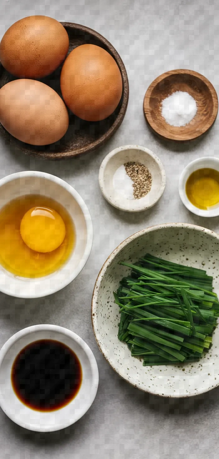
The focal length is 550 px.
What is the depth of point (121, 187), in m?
0.454
